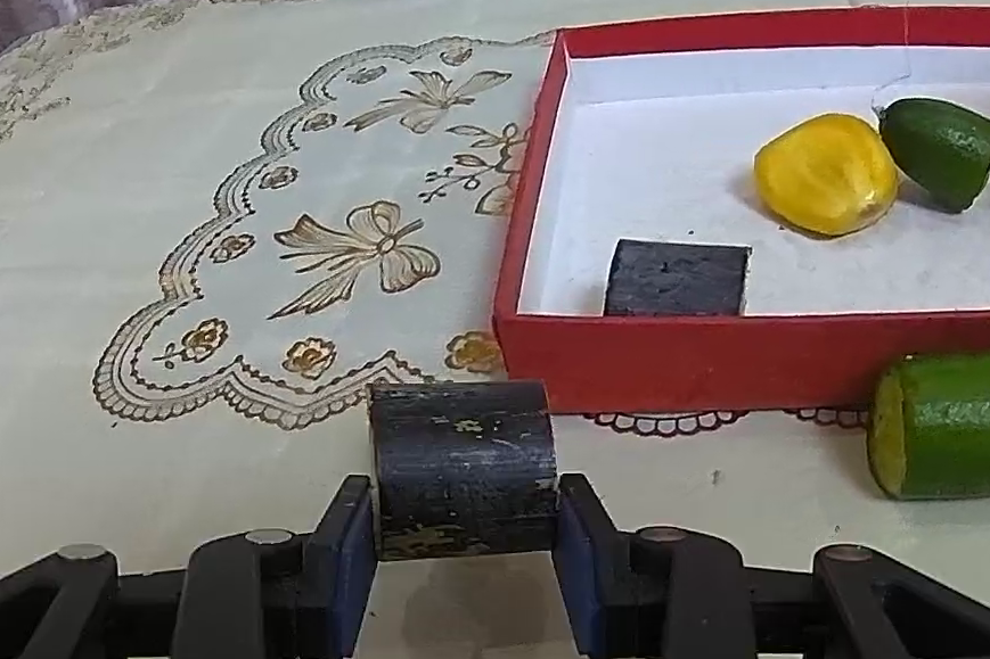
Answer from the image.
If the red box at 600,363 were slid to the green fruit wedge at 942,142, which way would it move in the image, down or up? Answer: Up.
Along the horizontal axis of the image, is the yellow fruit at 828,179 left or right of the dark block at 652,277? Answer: Right.
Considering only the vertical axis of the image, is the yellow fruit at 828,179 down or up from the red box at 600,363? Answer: Up.
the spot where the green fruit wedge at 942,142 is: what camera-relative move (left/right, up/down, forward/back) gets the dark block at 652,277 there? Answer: 10.4 cm to the right; 4.3 cm up; 3.2 cm forward.
